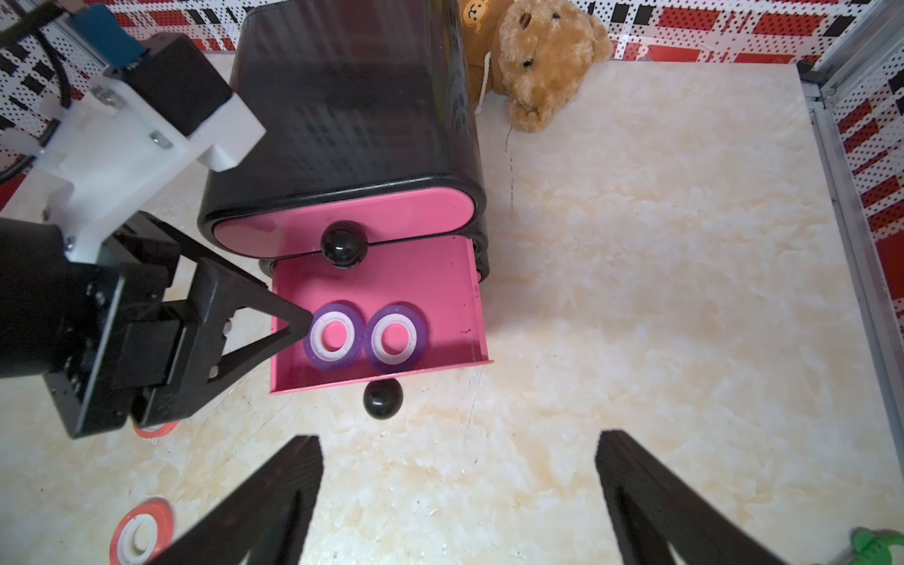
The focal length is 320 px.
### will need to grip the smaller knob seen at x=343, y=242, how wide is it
about 2.9 cm

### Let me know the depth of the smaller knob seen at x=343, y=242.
about 20.7 cm

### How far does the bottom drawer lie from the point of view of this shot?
about 26.8 cm

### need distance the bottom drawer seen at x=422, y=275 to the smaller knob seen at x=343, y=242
about 7.9 cm

